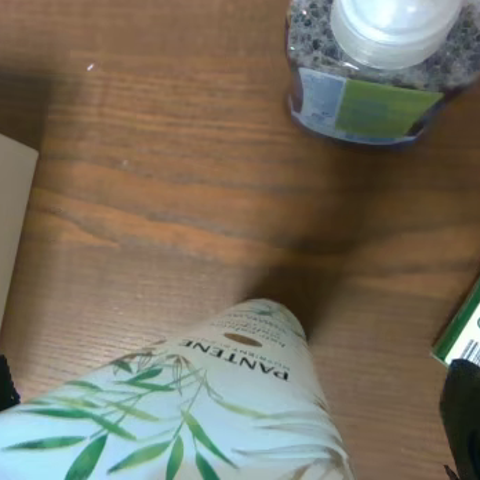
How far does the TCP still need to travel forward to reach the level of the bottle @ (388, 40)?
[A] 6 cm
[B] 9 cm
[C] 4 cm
[B]
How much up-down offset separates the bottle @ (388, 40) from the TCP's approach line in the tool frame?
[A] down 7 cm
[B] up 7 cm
[B]
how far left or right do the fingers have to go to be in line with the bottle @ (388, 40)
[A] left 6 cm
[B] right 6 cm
[B]
